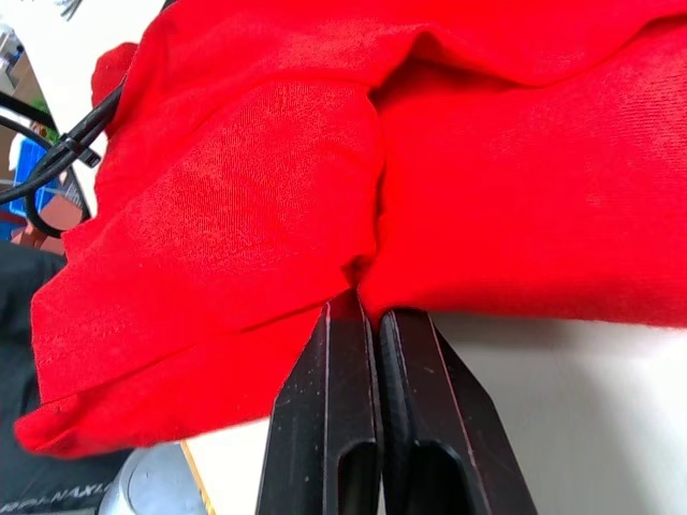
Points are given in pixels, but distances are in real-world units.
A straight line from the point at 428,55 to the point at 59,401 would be 14 cm long.
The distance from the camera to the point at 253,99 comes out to 11 cm.
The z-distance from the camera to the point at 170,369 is 12 cm.
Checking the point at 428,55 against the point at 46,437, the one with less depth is the point at 428,55.
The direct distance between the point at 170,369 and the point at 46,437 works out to 5 cm.
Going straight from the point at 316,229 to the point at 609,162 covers 6 cm.
